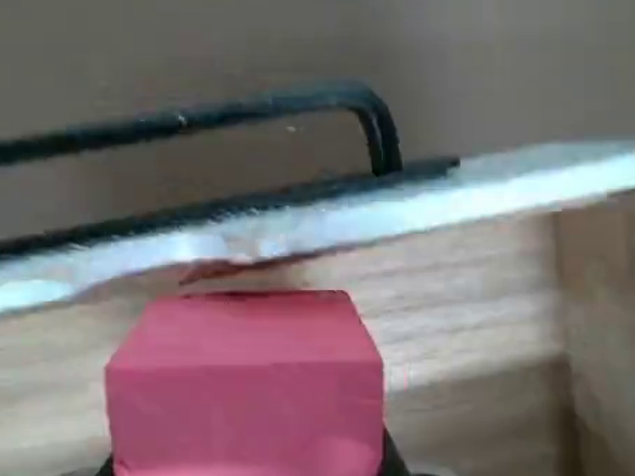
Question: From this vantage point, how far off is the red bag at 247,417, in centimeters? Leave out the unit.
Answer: 10.9

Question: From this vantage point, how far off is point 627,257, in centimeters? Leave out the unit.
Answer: 19.2

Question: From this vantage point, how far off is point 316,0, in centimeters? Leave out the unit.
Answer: 31.2

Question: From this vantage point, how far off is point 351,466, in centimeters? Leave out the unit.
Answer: 11.3

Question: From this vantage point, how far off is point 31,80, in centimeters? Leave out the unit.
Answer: 29.4

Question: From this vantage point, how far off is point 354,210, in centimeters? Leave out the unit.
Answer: 14.2

